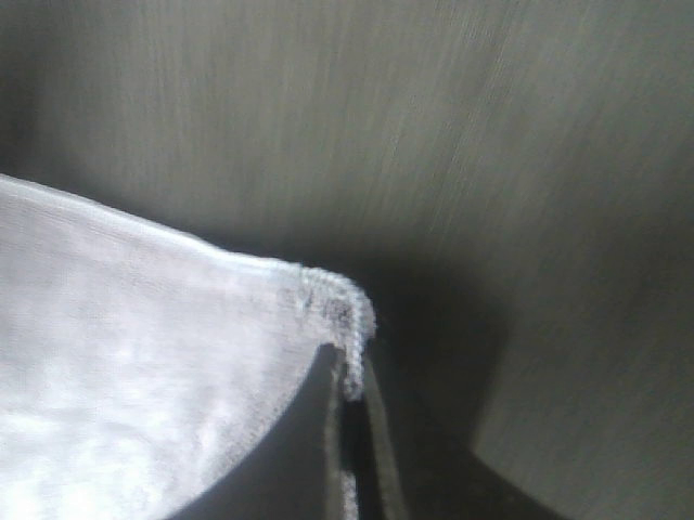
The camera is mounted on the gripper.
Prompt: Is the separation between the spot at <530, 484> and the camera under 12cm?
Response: No.

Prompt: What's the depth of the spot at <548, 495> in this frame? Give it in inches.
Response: 6.8in.

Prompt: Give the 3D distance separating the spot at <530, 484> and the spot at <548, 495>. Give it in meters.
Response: 0.006m.

